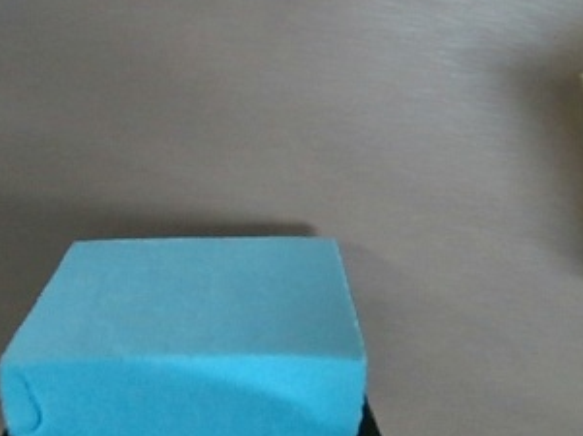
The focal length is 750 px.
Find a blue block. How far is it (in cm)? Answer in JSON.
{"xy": [181, 376], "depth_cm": 12.0}
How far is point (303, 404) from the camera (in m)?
0.122
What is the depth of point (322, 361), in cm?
12.1
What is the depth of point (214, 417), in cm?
12.1
